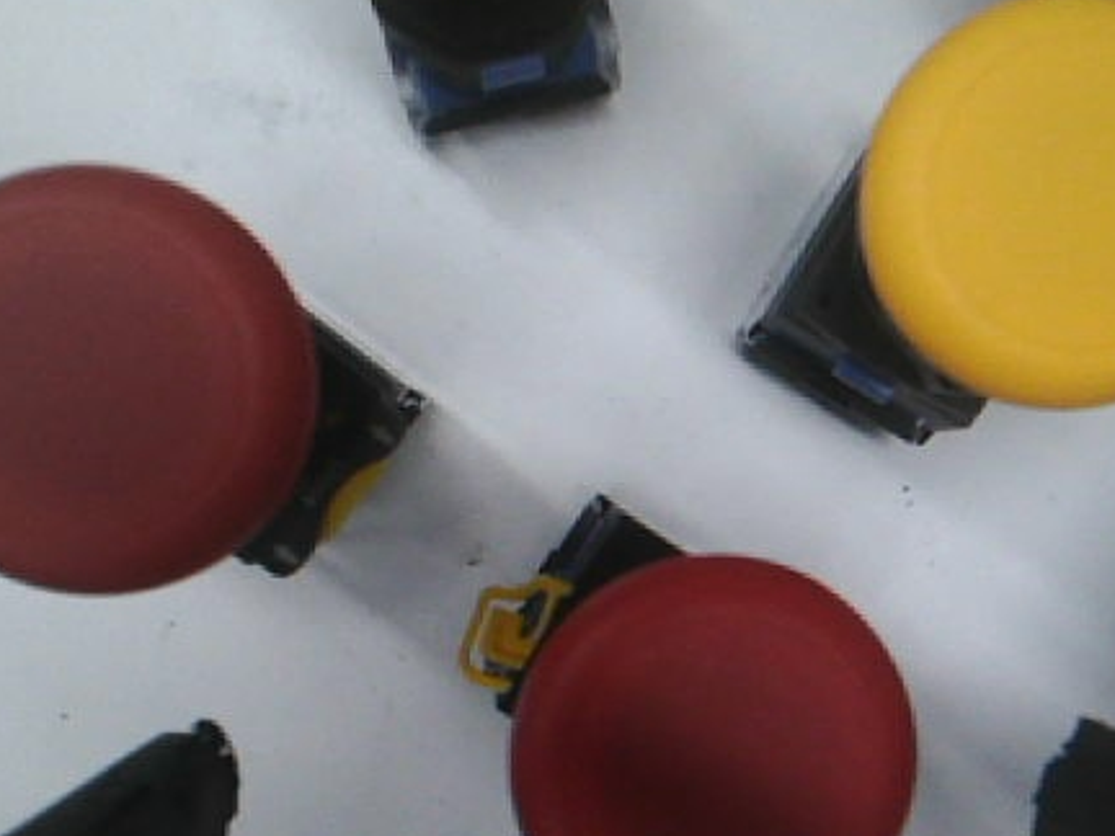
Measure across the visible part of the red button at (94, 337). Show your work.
Real size: about 3.8 cm
Edge pixels: (94, 166), (94, 592)
Size in pixels = 592 - 166 = 426 px
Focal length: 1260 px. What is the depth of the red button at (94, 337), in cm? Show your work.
Distance = focal length * real size / size in pixels = 1260 * 3.8 / 426 = 11.2 cm
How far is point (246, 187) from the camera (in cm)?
18.4
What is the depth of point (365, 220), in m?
0.186
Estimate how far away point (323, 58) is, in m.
0.184
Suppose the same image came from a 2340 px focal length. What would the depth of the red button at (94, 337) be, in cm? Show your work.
Distance = focal length * real size / size in pixels = 2340 * 3.8 / 426 = 20.9 cm
